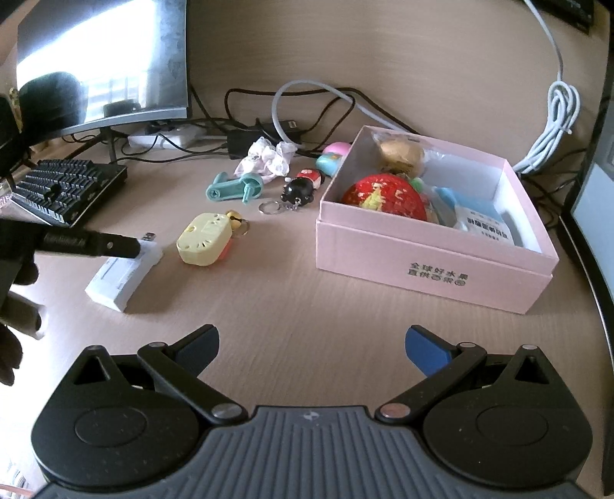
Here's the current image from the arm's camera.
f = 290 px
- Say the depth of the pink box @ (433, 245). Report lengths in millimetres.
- 195 mm
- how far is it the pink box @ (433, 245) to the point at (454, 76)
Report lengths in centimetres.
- 28.8 cm
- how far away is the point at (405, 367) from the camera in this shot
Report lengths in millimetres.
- 188 mm
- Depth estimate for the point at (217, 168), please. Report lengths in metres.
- 0.397 m
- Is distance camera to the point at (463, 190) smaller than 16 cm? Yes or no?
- no
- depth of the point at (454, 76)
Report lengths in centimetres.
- 30.1 cm
